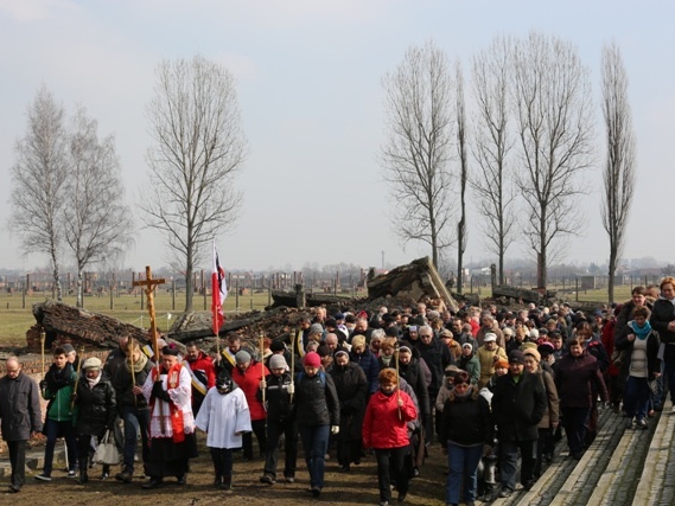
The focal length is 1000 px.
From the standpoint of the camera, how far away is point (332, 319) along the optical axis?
18453 millimetres

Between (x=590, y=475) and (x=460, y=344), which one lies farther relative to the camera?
(x=460, y=344)

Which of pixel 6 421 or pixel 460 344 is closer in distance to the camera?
pixel 6 421

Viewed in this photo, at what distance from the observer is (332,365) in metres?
13.0

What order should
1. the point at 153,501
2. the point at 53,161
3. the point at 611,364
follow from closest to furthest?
the point at 153,501, the point at 611,364, the point at 53,161

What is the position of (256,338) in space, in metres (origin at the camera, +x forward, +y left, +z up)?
(25.95, 2.10, -2.22)

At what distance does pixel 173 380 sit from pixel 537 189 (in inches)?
1409

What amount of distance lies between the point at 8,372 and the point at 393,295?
2118cm

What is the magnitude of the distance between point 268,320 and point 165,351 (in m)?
16.9

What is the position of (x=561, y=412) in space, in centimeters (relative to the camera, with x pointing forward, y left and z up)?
(1304, -292, -208)

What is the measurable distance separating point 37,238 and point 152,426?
3938cm

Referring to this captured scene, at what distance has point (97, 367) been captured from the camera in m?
12.7

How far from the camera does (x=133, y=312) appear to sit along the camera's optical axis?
5182 cm

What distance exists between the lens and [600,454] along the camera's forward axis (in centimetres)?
1262

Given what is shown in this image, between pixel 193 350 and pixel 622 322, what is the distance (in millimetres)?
6053

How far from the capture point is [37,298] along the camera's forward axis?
257ft

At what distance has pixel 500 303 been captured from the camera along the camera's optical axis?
34534 mm

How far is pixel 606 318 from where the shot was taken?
59.8 ft

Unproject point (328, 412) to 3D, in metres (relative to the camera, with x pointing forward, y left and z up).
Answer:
(11.93, 0.11, -1.91)

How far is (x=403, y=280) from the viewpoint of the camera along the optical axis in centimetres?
3259

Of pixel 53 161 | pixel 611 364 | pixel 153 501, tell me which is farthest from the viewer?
pixel 53 161

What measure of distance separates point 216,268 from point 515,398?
5.10 meters

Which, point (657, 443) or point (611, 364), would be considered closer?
point (657, 443)
